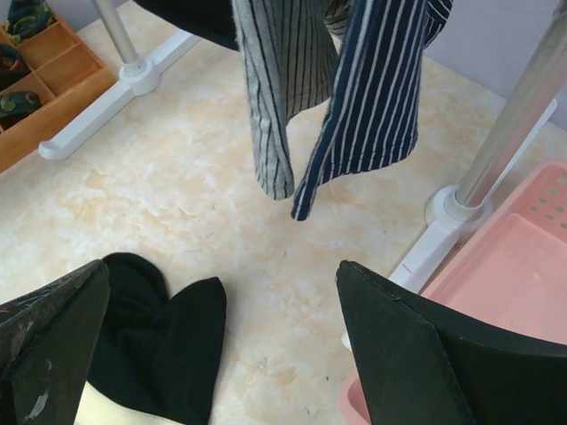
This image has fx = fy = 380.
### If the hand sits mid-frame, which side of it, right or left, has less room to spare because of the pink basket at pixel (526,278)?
right

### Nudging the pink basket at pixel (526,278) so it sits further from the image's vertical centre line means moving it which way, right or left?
right

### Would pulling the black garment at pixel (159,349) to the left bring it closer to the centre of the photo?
no

